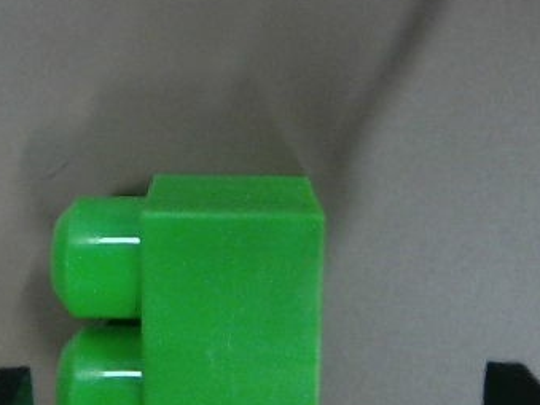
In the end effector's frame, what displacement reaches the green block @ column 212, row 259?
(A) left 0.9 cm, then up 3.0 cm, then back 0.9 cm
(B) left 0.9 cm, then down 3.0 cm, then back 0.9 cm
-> A
